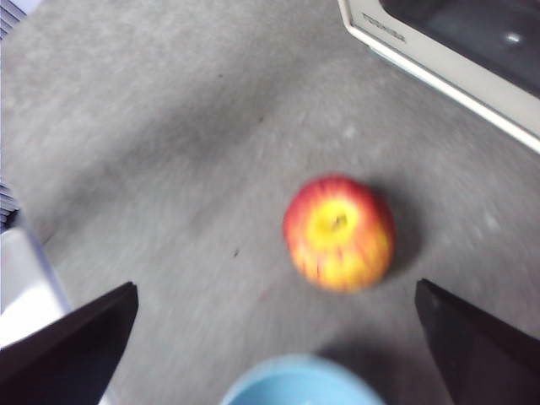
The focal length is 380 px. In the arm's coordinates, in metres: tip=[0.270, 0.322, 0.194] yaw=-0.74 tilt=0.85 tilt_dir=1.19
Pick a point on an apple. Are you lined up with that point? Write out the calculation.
Apple: pixel (339, 234)
Spot straight below the gripper: (364, 332)
Gap right in the image ≈ -0.001 m
Gap up in the image ≈ 0.051 m
Image right, in the arm's axes = (cos(yaw), sin(yaw)) = (cos(-0.74), sin(-0.74)) = (0.738, -0.674)
Image up, in the arm's axes = (-sin(yaw), cos(yaw)) = (0.674, 0.738)
Move = gap right * image right + gap up * image up = -0.001 * (0.738, -0.674) + 0.051 * (0.674, 0.738) = (0.034, 0.038) m
Goal = tip + move = (0.270, 0.322) + (0.034, 0.038) = (0.304, 0.360) m
Length of the move = sqrt(0.034^2 + 0.038^2) = 0.051 m
Lined up (within 0.02 m)? 0.051 >= 0.02, so no
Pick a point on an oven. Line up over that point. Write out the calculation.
Oven: pixel (455, 51)
Spot straight below the gripper: (364, 332)
Gap right in the image ≈ 0.080 m
Gap up in the image ≈ 0.157 m
Image right, in the arm's axes = (cos(yaw), sin(yaw)) = (cos(-0.74), sin(-0.74)) = (0.738, -0.674)
Image up, in the arm's axes = (-sin(yaw), cos(yaw)) = (0.674, 0.738)
Move = gap right * image right + gap up * image up = 0.080 * (0.738, -0.674) + 0.157 * (0.674, 0.738) = (0.165, 0.062) m
Goal = tip + move = (0.270, 0.322) + (0.165, 0.062) = (0.435, 0.384) m
Length of the move = sqrt(0.165^2 + 0.062^2) = 0.176 m
Lined up to begin with (within 0.02 m)? 0.176 >= 0.02, so no
